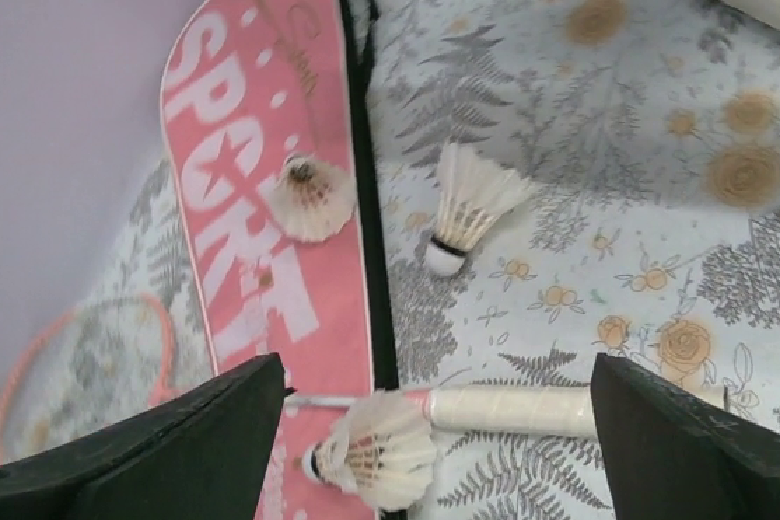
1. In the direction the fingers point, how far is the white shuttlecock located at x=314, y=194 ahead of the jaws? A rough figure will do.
To be level with the white shuttlecock located at x=314, y=194, the gripper must still advance 0.28 meters.
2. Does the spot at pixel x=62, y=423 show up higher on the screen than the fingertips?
No.
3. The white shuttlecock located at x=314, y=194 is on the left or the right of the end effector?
In this image, the white shuttlecock located at x=314, y=194 sits on the gripper's left.
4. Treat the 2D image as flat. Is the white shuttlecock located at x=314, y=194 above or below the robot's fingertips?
The white shuttlecock located at x=314, y=194 appears above the robot's fingertips in the 2D image.
